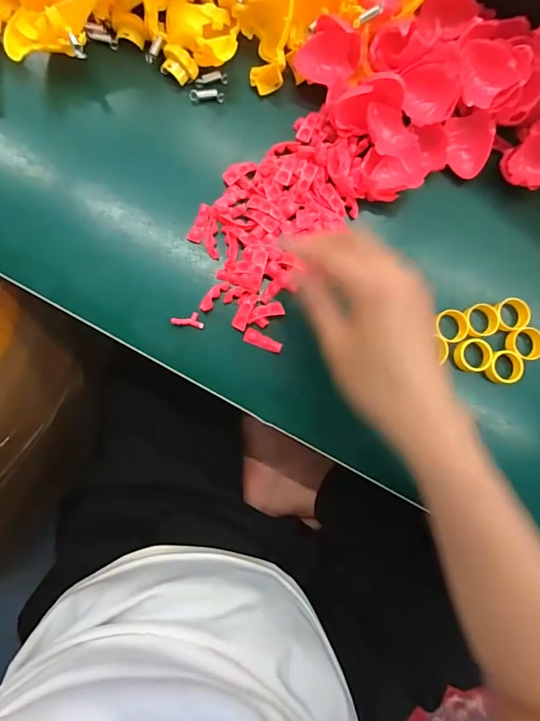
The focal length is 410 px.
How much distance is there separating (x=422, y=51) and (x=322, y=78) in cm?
7.6

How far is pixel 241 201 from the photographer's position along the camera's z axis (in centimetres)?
31.9

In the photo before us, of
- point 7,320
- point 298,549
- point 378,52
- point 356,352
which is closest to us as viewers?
point 356,352

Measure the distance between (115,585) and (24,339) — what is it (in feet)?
0.787

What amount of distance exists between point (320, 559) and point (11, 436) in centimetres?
37.7

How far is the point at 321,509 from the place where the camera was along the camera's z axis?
0.510 metres

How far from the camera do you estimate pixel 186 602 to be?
0.336 metres

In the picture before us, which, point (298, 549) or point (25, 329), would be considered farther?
point (298, 549)

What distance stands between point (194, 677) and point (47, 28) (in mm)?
475

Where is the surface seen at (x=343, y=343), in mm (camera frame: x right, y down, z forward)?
(40, -10, 226)

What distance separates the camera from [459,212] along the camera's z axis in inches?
16.51

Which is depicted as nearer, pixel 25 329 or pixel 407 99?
pixel 407 99

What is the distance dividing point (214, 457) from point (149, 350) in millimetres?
196

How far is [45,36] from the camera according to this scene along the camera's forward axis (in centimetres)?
29.0

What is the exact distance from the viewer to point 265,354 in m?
0.321

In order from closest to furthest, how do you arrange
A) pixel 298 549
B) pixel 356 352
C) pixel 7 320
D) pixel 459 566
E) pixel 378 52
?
pixel 356 352 → pixel 459 566 → pixel 378 52 → pixel 7 320 → pixel 298 549

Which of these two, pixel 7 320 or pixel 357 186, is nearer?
pixel 357 186

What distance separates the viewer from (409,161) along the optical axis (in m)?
0.320

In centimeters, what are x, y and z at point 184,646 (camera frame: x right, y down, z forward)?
(-6.3, 20.8, 30.7)

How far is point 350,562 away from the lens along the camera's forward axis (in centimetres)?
49.9

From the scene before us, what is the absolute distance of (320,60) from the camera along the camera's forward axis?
31.7cm

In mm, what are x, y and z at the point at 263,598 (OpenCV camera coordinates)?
(-6, 202, 358)

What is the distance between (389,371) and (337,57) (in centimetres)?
26.6
